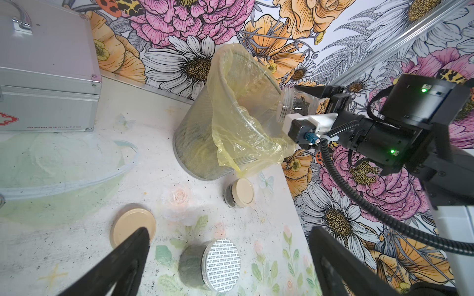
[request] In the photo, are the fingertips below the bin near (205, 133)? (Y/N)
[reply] Y
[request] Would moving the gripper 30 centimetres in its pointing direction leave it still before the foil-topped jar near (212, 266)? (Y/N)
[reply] N
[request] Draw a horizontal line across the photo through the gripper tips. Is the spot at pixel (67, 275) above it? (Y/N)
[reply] N
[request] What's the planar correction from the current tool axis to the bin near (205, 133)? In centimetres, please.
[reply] 6.1 centimetres left; 6.8 centimetres down
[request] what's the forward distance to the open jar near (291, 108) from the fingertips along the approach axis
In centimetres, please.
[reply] 31.1 centimetres
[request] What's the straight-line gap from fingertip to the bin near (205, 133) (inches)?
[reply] 12.0 inches
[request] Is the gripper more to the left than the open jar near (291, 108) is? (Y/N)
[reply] Y
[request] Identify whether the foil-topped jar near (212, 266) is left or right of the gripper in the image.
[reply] left
